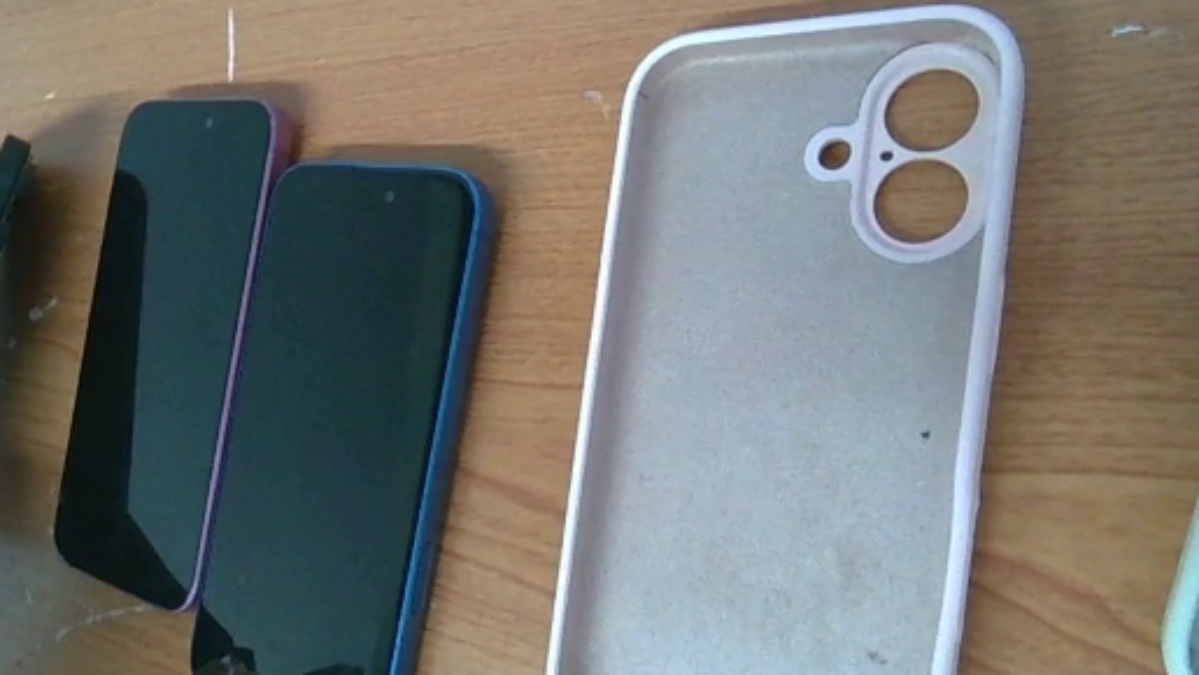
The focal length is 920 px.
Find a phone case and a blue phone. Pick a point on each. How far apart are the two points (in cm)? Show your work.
Phone case: at (783, 422), depth ≈ 17.7 cm
Blue phone: at (373, 259), depth ≈ 22.5 cm
Difference in the image plane ≈ 9.6 cm
Depth difference = 22.5 - 17.7 = 4.8 cm
Distance = √(difference in the image plane² + depth difference²) = √(9.6² + 4.8²) = 10.7 cm
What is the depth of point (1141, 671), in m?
0.147
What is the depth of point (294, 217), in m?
0.240
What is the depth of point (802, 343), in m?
0.176
